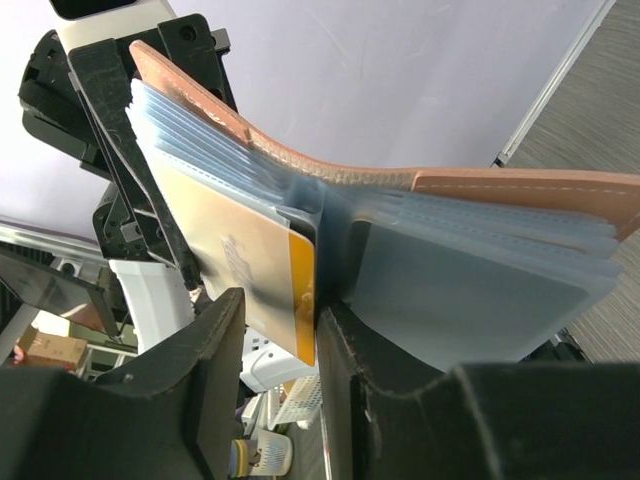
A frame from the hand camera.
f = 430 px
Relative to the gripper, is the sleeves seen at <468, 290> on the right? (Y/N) Y
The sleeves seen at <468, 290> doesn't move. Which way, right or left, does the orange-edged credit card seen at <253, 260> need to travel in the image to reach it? right
